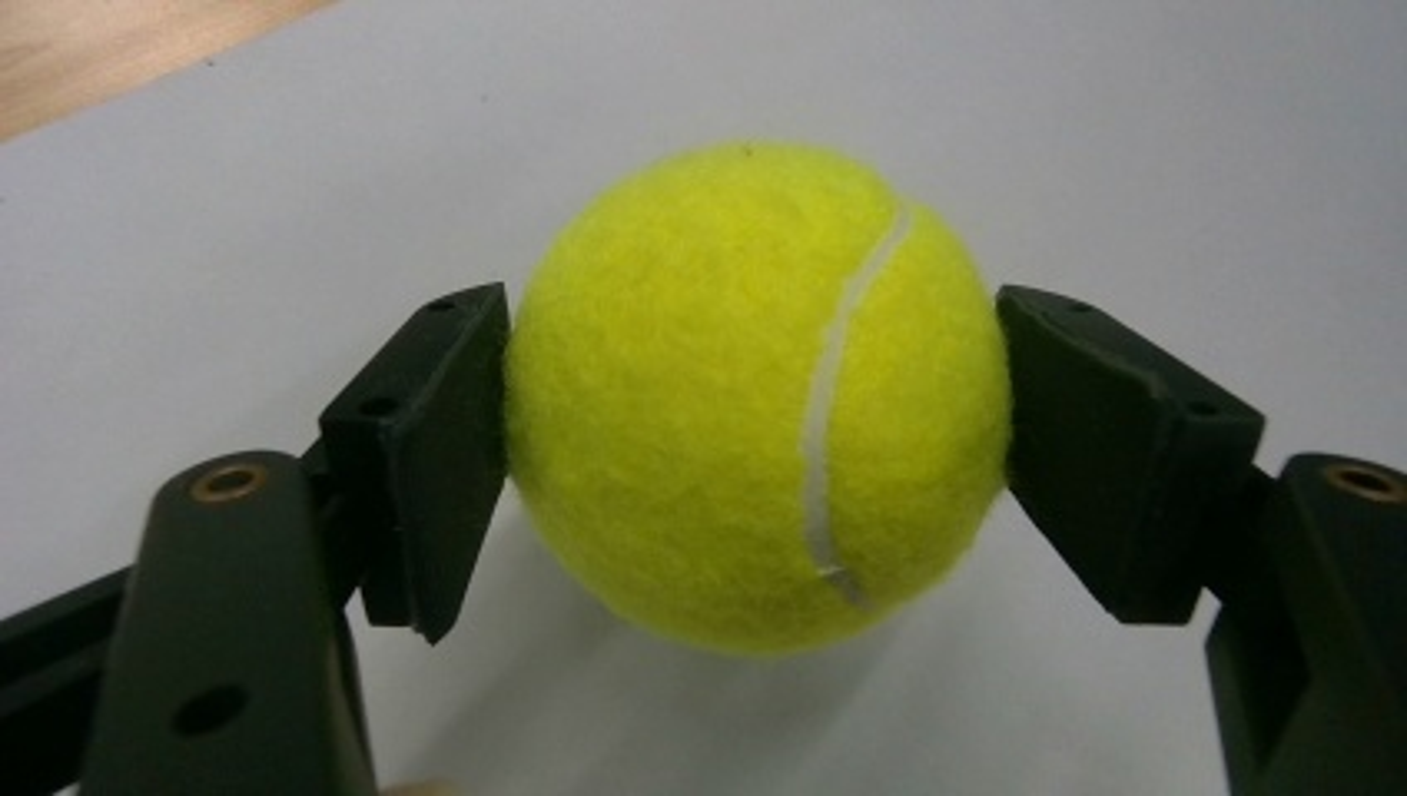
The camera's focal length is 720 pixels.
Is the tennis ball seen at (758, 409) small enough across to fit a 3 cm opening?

No

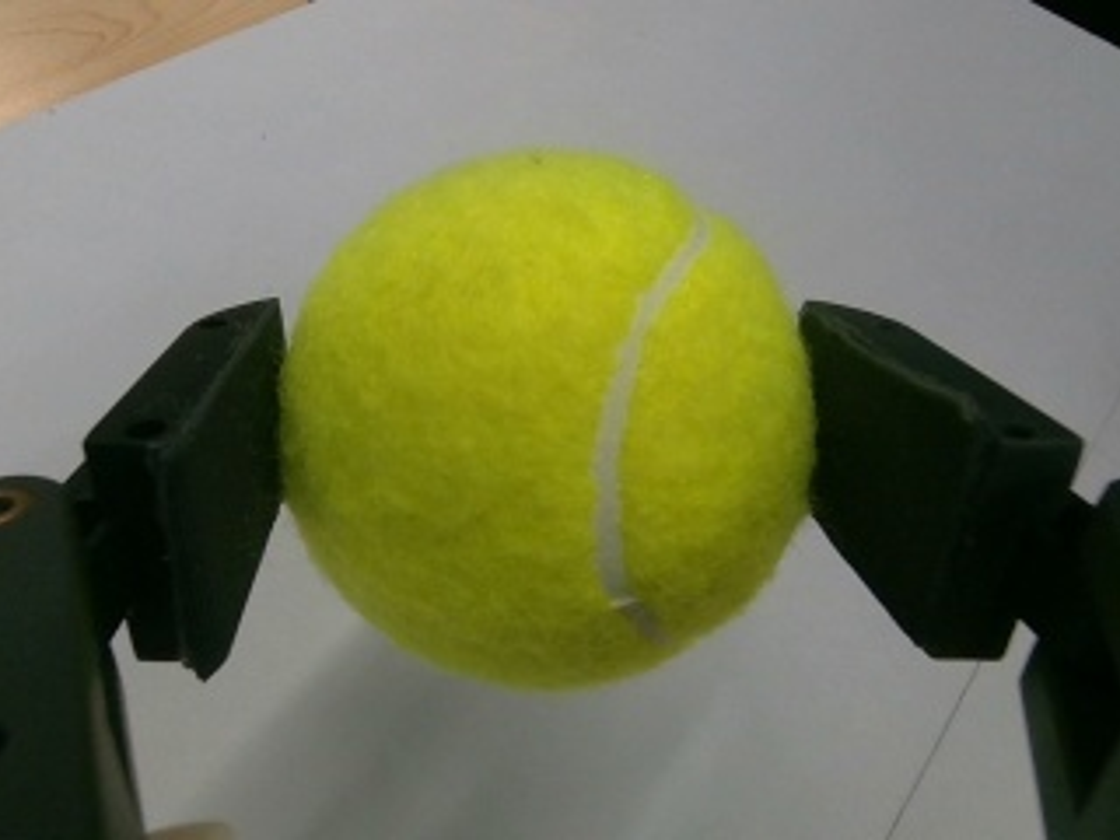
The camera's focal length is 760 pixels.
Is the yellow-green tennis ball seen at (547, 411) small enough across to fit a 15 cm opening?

Yes

